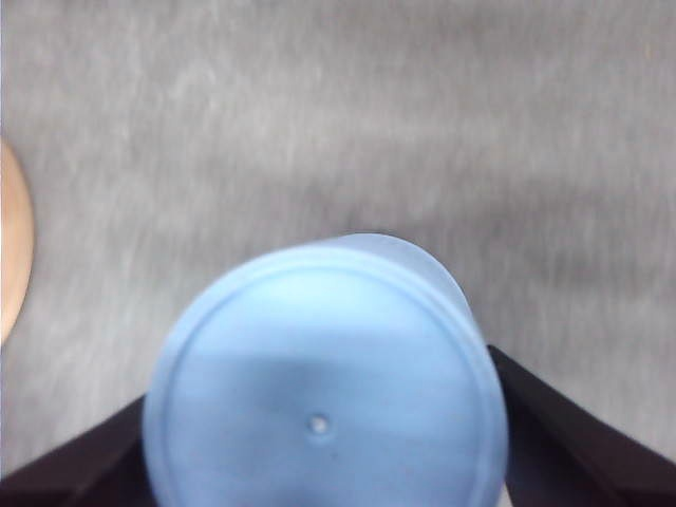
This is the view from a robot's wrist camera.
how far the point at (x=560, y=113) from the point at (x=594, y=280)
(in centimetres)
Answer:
6.1 centimetres.
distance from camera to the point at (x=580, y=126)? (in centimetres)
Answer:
17.3 centimetres.
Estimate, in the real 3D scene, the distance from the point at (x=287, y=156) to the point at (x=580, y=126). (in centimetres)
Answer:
10.9 centimetres.
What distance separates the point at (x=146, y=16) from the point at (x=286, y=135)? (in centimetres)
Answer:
8.3 centimetres.
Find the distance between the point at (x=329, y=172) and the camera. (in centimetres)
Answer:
18.6 centimetres.
